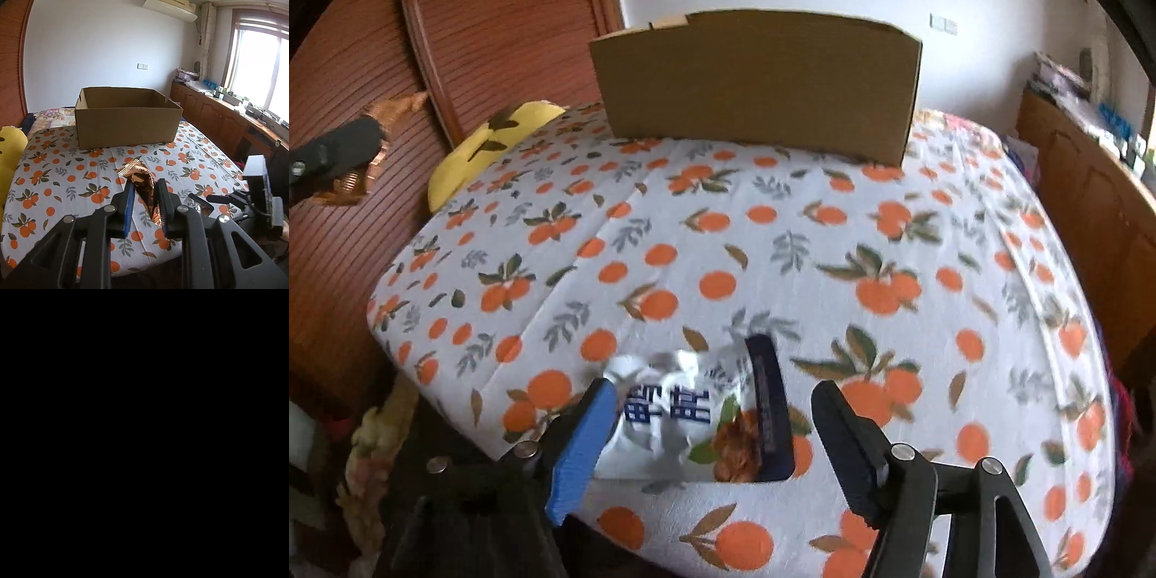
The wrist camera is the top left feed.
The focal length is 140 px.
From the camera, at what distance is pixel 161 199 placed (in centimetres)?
8.6

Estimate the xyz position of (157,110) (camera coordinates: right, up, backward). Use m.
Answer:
(0.035, 0.092, -0.366)

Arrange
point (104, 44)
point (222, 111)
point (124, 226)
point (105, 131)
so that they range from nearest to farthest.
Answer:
point (124, 226), point (105, 131), point (222, 111), point (104, 44)

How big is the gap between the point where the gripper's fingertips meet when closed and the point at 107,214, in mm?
66

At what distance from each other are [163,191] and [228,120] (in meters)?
1.586

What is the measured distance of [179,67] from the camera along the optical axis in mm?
2099

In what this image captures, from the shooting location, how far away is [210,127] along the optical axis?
1.626m

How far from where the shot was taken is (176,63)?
2040 millimetres

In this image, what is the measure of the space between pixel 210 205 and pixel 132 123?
0.281m

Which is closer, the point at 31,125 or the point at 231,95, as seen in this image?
the point at 31,125

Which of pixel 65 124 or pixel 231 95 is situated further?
pixel 231 95

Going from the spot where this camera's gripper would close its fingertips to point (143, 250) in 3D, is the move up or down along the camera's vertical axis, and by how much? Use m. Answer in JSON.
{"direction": "down", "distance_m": 0.135}

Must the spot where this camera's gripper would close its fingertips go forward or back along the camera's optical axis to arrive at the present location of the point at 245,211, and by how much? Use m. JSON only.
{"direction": "forward", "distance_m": 0.026}

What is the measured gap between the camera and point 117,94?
0.526 metres

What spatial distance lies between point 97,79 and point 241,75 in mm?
2158

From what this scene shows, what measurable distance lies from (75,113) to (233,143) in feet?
5.075

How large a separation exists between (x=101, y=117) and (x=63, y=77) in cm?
188.8

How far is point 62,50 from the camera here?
1313mm

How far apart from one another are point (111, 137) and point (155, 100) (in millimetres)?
280

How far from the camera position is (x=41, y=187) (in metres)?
0.230

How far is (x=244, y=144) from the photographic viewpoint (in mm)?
1241

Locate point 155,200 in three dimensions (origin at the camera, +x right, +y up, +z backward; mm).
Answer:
(9, -47, -108)

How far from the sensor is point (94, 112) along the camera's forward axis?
1.006 ft

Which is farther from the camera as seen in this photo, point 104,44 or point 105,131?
point 104,44

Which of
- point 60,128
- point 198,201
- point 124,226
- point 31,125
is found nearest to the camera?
point 124,226

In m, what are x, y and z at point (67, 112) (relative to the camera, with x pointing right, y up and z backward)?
(-0.725, 0.303, -1.111)

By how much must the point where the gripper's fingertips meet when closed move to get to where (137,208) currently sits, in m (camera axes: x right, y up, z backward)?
(-0.015, -0.087, -0.116)
